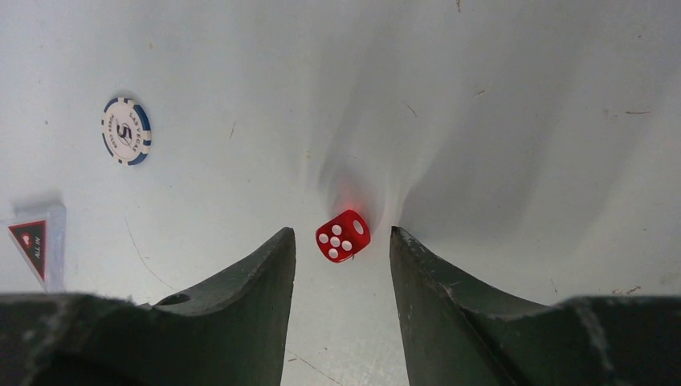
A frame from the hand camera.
Estimate the camera's range to the red die seen at [344, 236]. Report lengths in centimetres. Number only. 15
Estimate the real-world distance between the chip seen at [127, 131] and the red die seen at [344, 236]. Report lengths in centimetres. Number only. 15
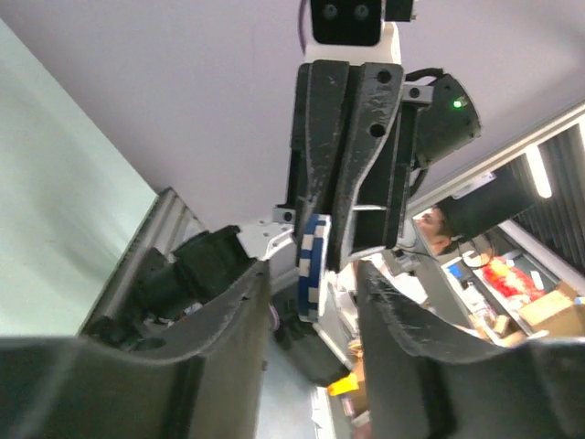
Estimate the camera's range to the chip seen at [314, 265]. Report lengths in centimetres. Number only. 13
Estimate the real-world distance between the spot at [545, 284] and the spot at [129, 79]. Report lengths in centimetres. Number only. 436
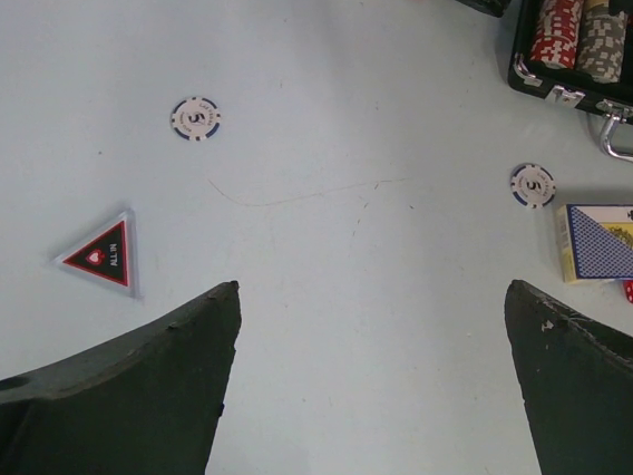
Estimate the camera's range to the spot at [591, 19]. Report lengths in centimetres. Number only. 40
Estimate the real-world distance between the spot at [542, 178] and the card deck seen at [615, 242]. Report lengths in centimetres. Number only. 8
